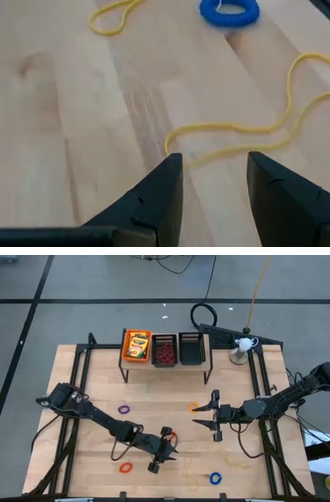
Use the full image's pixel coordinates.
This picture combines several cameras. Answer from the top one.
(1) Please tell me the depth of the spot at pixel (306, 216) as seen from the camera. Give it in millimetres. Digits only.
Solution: 62
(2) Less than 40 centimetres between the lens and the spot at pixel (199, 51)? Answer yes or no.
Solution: Yes.
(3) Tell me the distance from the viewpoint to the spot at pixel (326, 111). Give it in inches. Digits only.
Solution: 7.6
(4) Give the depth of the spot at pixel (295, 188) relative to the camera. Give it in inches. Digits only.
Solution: 2.9
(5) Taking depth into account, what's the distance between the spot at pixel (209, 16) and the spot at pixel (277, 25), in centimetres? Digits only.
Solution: 5.9
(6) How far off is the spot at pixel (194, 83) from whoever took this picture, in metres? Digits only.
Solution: 0.222
